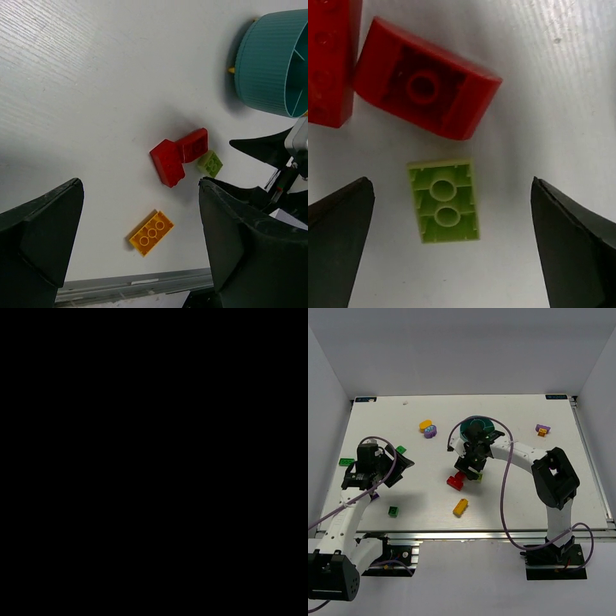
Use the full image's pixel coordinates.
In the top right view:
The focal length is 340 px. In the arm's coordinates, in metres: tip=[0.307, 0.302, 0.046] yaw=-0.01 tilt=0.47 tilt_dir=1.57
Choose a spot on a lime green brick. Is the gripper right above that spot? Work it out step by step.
Lime green brick: pixel (443, 200)
Where the gripper would land: (453, 171)
Error right in the image ≈ -0.005 m
Error up in the image ≈ -0.016 m
Image right, in the arm's axes = (cos(yaw), sin(yaw)) = (cos(-0.01), sin(-0.01)) = (1.000, -0.010)
Image up, in the arm's axes = (-sin(yaw), cos(yaw)) = (0.010, 1.000)
Move = error right * image right + error up * image up = -0.005 * (1.000, -0.010) + (-0.016) * (0.010, 1.000) = (-0.005, -0.016) m
Goal = tip + move = (0.307, 0.302) + (-0.005, -0.016) = (0.302, 0.286) m
Distance to move = sqrt((-0.005)^2 + (-0.016)^2) = 0.017 m
Lined up (within 0.02 m)? 0.017 < 0.02, so yes
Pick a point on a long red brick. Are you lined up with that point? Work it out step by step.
Long red brick: pixel (311, 42)
Where the gripper would land: (453, 171)
Error right in the image ≈ -0.057 m
Error up in the image ≈ 0.059 m
Image right, in the arm's axes = (cos(yaw), sin(yaw)) = (cos(-0.01), sin(-0.01)) = (1.000, -0.010)
Image up, in the arm's axes = (-sin(yaw), cos(yaw)) = (0.010, 1.000)
Move = error right * image right + error up * image up = -0.057 * (1.000, -0.010) + 0.059 * (0.010, 1.000) = (-0.056, 0.060) m
Goal = tip + move = (0.307, 0.302) + (-0.056, 0.060) = (0.251, 0.362) m
Distance to move = sqrt((-0.056)^2 + 0.060^2) = 0.082 m
Lined up (within 0.02 m)? 0.082 >= 0.02, so no
